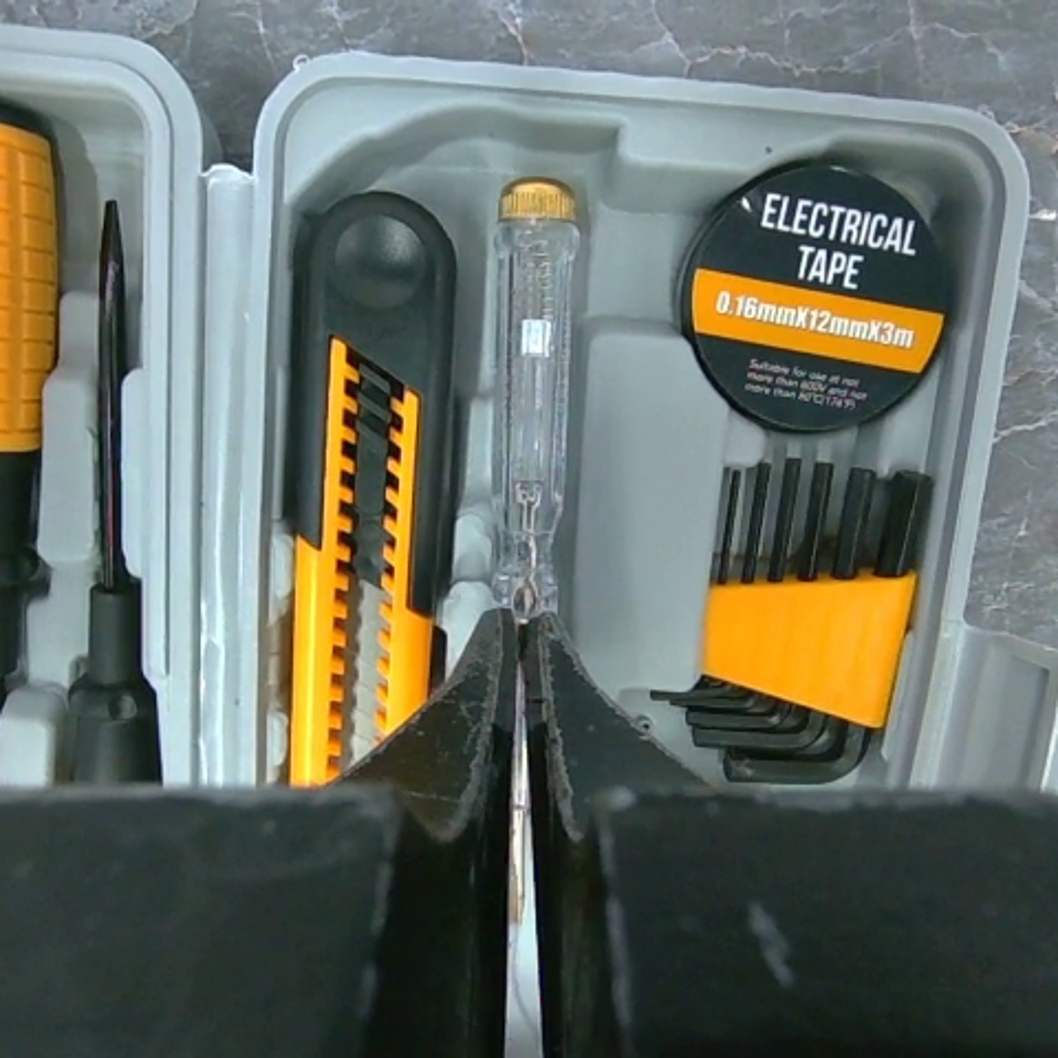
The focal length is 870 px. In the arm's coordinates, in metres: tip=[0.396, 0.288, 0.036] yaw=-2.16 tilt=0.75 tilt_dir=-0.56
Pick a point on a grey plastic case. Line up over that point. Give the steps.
Grey plastic case: at (651, 153)
Going straight down, the gripper lands at: (519, 631)
Offset right in the image ~ 0.021 m
Offset up in the image ~ 0.079 m
Image right, in the arm's axes = (cos(yaw), sin(yaw)) = (cos(-2.16), sin(-2.16)) = (-0.556, -0.831)
Image up, in the arm's axes = (-sin(yaw), cos(yaw)) = (0.831, -0.556)
Move = offset right * image right + offset up * image up = 0.021 * (-0.556, -0.831) + 0.079 * (0.831, -0.556) = (0.054, -0.061) m
Goal = tip + move = (0.396, 0.288) + (0.054, -0.061) = (0.450, 0.227) m
Distance to move = sqrt(0.054**2 + (-0.061)**2) = 0.081 m
Already lined up (within 0.02 m)? 0.081 >= 0.02, so no
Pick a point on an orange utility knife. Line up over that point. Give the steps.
Orange utility knife: at (375, 265)
Going straight down, the gripper lands at: (519, 631)
Offset right in the image ~ -0.023 m
Offset up in the image ~ 0.062 m
Image right, in the arm's axes = (cos(yaw), sin(yaw)) = (cos(-2.16), sin(-2.16)) = (-0.556, -0.831)
Image up, in the arm's axes = (-sin(yaw), cos(yaw)) = (0.831, -0.556)
Move = offset right * image right + offset up * image up = -0.023 * (-0.556, -0.831) + 0.062 * (0.831, -0.556) = (0.064, -0.015) m
Goal = tip + move = (0.396, 0.288) + (0.064, -0.015) = (0.460, 0.273) m
Distance to move = sqrt(0.064**2 + (-0.015)**2) = 0.066 m
Already lined up (within 0.02 m)? 0.066 >= 0.02, so no
